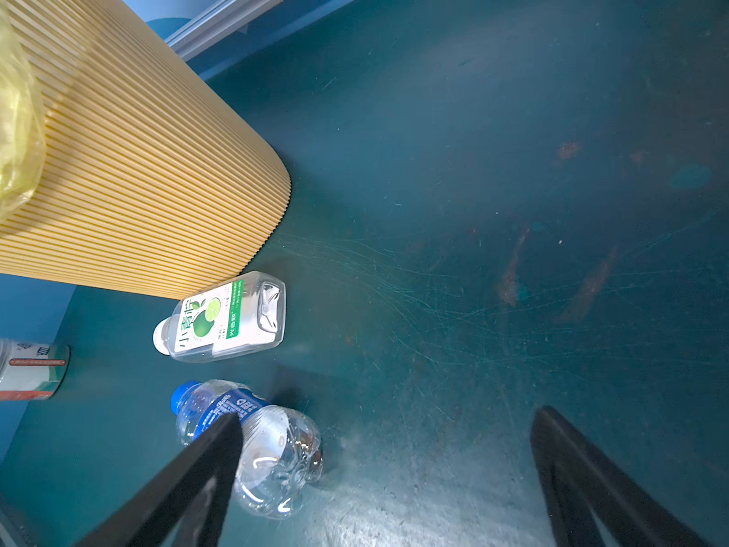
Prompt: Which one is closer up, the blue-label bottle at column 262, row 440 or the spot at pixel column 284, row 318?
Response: the blue-label bottle at column 262, row 440

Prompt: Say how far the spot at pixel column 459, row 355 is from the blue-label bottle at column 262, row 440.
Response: 149 mm

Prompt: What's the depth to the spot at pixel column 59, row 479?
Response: 455 mm

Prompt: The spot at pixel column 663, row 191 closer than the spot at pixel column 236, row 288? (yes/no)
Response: yes

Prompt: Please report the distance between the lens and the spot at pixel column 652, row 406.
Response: 160 mm

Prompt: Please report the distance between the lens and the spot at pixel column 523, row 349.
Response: 199 mm

